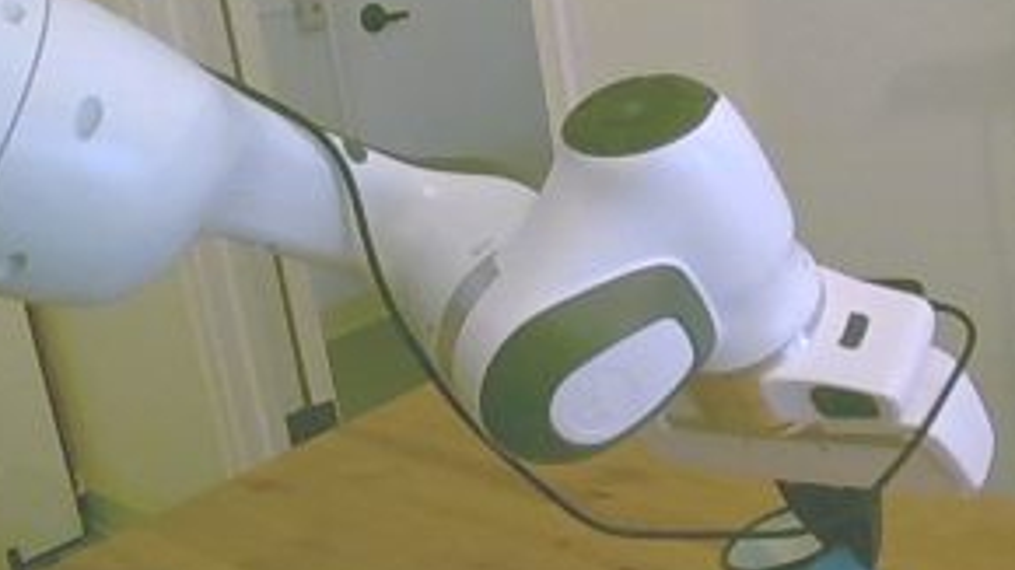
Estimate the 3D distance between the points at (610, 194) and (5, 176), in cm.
23.8
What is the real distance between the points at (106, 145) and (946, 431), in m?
0.396
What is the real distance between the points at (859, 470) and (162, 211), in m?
0.386
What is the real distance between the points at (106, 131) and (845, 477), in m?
0.420
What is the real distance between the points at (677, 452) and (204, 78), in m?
0.369
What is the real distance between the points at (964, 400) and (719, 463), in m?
0.153
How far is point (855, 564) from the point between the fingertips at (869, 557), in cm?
1.3
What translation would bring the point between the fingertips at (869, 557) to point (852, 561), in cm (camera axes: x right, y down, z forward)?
-1.2, -0.1, -1.1
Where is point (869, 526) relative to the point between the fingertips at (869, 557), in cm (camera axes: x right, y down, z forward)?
-0.6, -2.6, -3.7
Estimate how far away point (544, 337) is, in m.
0.573
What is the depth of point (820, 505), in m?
0.761
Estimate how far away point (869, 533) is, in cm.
76.6
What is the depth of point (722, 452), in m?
0.748
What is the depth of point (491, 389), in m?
0.581
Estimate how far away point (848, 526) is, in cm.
76.5
